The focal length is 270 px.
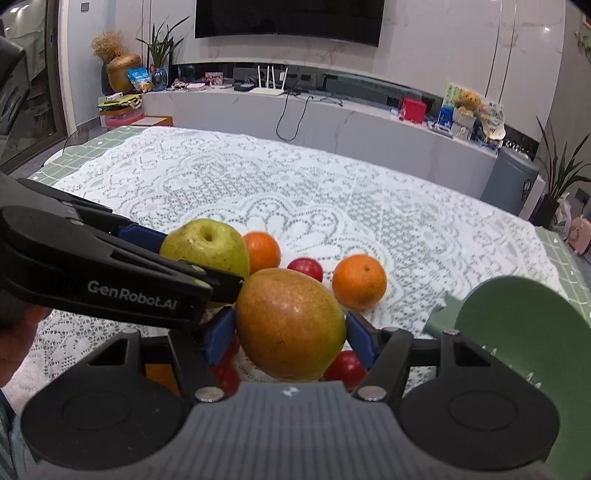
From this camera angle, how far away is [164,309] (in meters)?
0.089

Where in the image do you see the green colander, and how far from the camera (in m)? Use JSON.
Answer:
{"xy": [516, 332], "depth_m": 0.174}

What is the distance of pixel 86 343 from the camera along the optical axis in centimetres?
17.5

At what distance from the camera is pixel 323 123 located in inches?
56.11

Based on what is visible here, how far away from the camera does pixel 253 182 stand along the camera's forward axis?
1.283 ft

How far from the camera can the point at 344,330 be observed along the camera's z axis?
13.1 centimetres

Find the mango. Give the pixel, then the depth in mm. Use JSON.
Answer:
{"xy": [289, 325], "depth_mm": 118}

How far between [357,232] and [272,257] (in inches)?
5.32

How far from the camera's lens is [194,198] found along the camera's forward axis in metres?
0.349

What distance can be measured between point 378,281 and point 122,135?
67.3 cm

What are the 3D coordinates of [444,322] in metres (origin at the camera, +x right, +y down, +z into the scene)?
(0.082, 0.040, 0.128)

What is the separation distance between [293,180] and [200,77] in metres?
1.980

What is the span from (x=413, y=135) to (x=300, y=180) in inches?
47.32

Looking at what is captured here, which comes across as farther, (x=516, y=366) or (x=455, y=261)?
(x=455, y=261)

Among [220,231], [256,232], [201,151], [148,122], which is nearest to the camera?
[220,231]

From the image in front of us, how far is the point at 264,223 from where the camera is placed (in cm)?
31.6

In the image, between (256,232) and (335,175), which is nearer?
(256,232)

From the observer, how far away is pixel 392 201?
1.273 ft

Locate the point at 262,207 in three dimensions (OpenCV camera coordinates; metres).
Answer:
(-0.036, -0.051, 0.343)
